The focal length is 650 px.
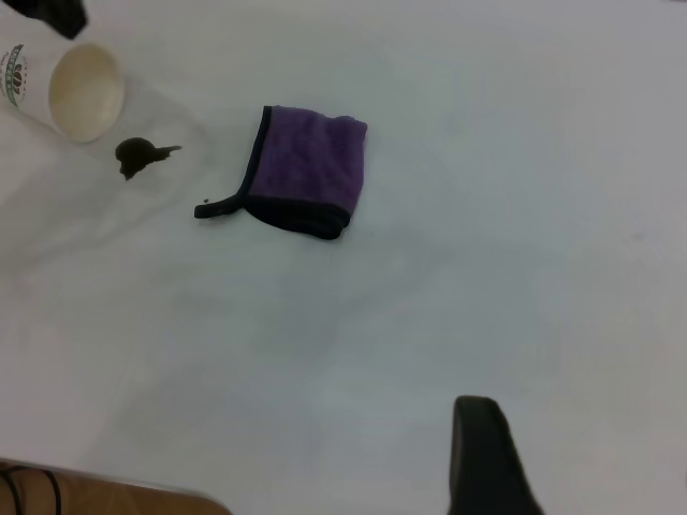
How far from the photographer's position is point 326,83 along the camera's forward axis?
64.1 centimetres

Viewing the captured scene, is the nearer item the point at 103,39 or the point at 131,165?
the point at 131,165

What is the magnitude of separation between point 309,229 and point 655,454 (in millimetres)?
312

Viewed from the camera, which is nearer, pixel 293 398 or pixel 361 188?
pixel 293 398

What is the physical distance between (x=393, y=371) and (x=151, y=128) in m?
0.33

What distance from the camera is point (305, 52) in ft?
2.17

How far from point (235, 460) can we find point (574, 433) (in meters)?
0.24

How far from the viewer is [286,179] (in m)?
0.57

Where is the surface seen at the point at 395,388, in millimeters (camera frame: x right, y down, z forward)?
(44, 95, 493)

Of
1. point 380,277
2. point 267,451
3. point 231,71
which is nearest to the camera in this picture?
point 267,451

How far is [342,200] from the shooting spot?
0.56 metres

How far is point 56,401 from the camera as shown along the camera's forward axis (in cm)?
49.7

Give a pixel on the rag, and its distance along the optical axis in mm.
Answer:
[306,172], 573 mm

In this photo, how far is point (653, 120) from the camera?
0.61m

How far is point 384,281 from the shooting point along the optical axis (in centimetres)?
53.6

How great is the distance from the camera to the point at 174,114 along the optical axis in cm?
62.9

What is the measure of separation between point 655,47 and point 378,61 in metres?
0.27

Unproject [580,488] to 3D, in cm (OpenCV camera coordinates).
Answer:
(16.7, 15.6, 45.5)
